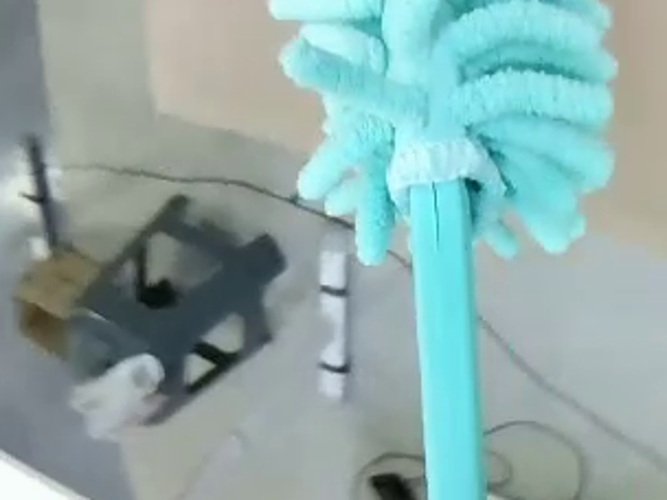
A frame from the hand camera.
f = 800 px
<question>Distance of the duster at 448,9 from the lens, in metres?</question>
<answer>0.126 metres.</answer>
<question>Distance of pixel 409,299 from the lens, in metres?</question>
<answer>1.712 metres.</answer>
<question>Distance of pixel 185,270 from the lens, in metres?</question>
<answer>1.977 metres.</answer>
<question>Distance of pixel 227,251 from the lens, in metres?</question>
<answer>1.784 metres.</answer>
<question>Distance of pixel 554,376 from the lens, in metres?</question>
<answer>1.610 metres.</answer>
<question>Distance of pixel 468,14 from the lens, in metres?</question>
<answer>0.123 metres.</answer>
